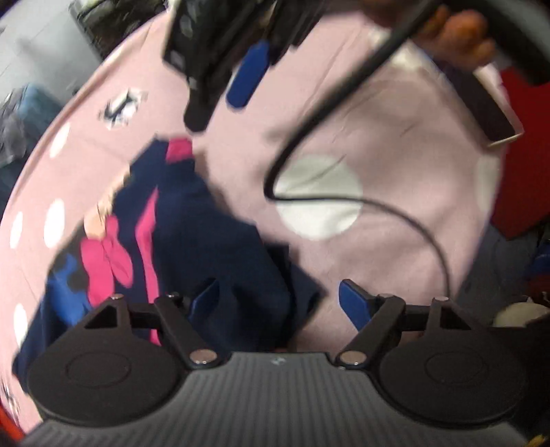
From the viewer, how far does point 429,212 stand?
17.1 centimetres

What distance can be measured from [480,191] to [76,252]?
1.339 ft

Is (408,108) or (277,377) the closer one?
(277,377)

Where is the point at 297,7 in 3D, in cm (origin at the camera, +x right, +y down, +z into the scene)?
(1.1, -11.4, 9.9)

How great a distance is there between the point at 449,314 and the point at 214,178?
19.1 centimetres

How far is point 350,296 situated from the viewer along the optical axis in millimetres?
122

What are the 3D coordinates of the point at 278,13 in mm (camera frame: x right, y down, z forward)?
(1, -116, 106)

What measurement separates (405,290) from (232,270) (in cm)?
12.3

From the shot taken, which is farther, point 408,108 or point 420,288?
point 408,108

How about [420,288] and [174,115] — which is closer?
[420,288]

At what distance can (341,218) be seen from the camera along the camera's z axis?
18.5cm

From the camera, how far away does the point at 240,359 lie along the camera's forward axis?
60mm

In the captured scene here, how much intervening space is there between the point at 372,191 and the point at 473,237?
3.85 inches

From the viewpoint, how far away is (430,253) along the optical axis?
0.164 m

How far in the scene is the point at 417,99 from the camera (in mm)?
198

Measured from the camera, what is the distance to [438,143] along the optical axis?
0.601 ft

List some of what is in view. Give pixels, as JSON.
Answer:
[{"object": "phone", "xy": [491, 117]}, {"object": "black cable", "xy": [342, 199]}]

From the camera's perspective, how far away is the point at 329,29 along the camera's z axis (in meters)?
0.223
